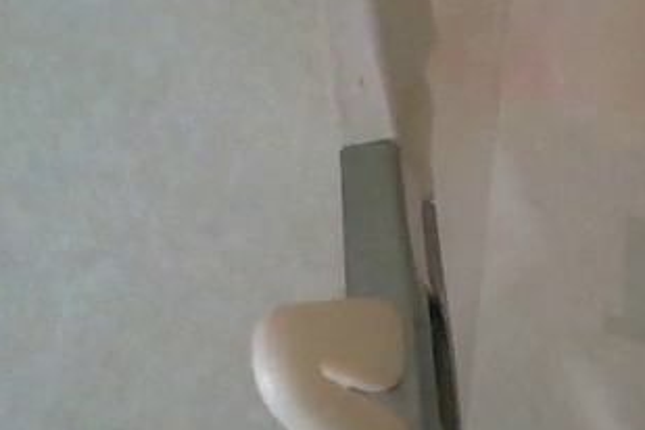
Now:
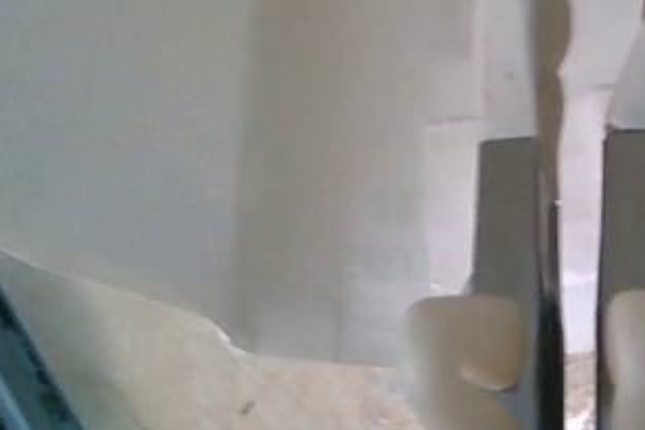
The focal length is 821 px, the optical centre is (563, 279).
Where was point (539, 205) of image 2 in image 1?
moved
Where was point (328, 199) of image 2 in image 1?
hidden
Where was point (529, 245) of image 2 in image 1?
moved
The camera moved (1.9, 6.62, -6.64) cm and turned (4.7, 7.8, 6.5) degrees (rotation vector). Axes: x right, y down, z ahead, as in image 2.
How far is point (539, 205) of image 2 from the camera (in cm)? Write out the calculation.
Match in image 1: it moved, so can't triangulate
Estimated depth ≈ 9.0 cm
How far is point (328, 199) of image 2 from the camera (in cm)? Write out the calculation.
Match in image 1: hidden, so can't triangulate
Estimated depth ≈ 22.5 cm
